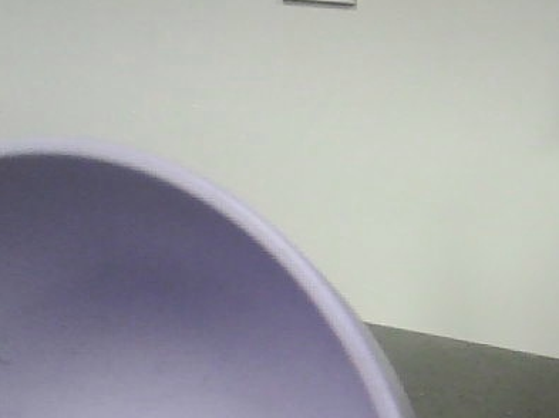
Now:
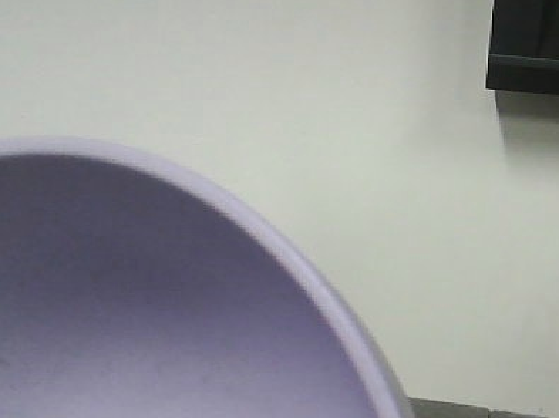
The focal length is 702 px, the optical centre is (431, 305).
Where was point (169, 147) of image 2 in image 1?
[354, 131]
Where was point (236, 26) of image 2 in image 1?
[421, 32]
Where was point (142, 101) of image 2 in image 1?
[337, 93]
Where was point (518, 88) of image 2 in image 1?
out of view
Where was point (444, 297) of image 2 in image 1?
out of view
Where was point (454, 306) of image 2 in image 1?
out of view
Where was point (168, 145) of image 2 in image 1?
[353, 130]
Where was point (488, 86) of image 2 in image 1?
out of view
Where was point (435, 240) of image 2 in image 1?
out of view
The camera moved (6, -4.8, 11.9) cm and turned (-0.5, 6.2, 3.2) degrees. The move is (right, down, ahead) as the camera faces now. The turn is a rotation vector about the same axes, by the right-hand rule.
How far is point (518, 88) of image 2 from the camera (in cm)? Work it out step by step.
Match in image 1: out of view, so can't triangulate
Depth ≈ 52.2 cm
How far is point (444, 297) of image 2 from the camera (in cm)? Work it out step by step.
Match in image 1: out of view, so can't triangulate
Depth ≈ 66.5 cm
